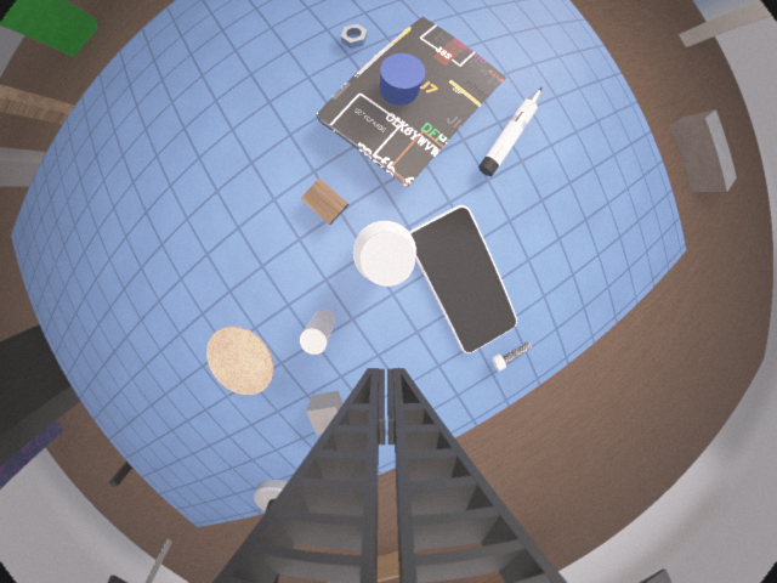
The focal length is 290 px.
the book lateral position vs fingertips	right by 0.035 m
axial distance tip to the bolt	0.187 m
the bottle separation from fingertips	0.081 m
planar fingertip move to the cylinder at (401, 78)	right by 0.014 m and up by 0.155 m
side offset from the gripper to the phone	right by 0.083 m
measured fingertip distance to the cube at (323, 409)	0.232 m
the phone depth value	0.299 m
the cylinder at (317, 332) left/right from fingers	left by 0.058 m
